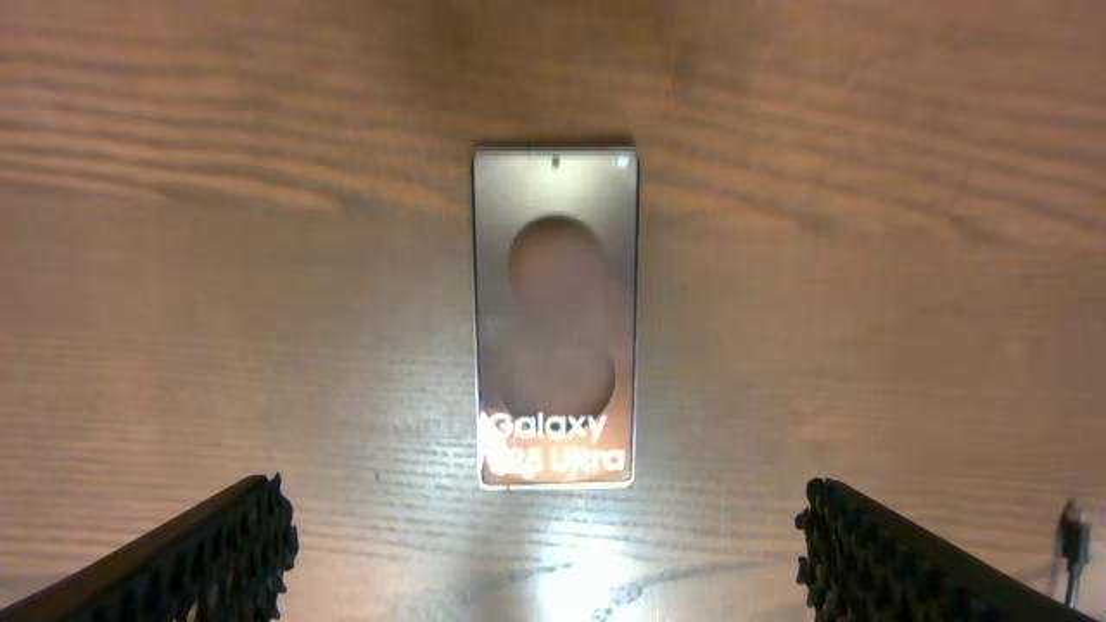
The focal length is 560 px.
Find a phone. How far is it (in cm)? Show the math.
Location: (555, 196)
Edges: (555, 149), (560, 486)
Apparent span = √((560 - 555)² + (486 - 149)²) = 337 px
Physical span ≈ 16.5 cm
Depth = focal length × physical span / apparent span = 560 × 16.5 / 337 = 27.4 cm
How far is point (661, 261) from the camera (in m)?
0.276
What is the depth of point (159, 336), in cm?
26.3
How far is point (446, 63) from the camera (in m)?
0.252
